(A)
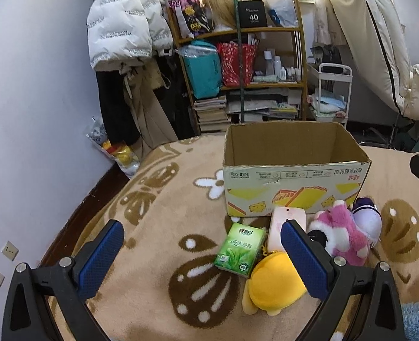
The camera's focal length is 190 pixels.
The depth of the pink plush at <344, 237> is 200 mm.
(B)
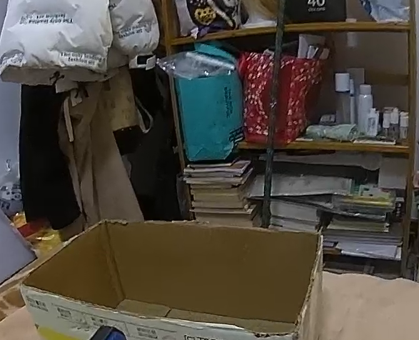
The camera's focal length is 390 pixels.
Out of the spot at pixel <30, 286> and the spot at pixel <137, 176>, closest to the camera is the spot at pixel <30, 286>.
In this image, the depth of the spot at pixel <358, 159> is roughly 1031 mm.
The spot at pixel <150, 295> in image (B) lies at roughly 424 mm from the camera.
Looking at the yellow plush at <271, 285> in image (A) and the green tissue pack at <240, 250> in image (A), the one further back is the green tissue pack.
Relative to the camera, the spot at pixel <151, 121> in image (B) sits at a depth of 1272 mm.
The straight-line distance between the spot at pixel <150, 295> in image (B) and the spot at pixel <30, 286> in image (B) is 162 mm.
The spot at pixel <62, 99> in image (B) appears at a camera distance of 1085 mm.
